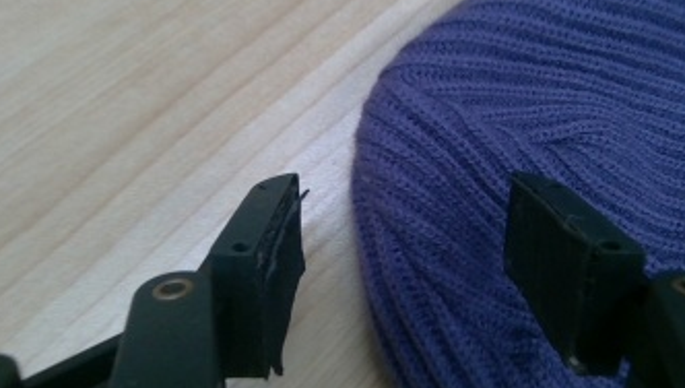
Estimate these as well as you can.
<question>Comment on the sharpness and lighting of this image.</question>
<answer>The image is slightly soft and grainy, with fairly even light that is brighter on the surface toward the middle.</answer>
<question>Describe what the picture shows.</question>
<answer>A purple-blue ribbed knit item, possibly a beanie, lies on a light wood-grain surface, with two black gripper jaws open around its edge.</answer>
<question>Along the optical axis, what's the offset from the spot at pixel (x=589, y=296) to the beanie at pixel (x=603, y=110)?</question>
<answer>2.3 inches.</answer>
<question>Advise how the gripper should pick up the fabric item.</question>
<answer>Pinch a fold of the soft knit near its edge and lift gently so the jaws don't snag the yarn.</answer>
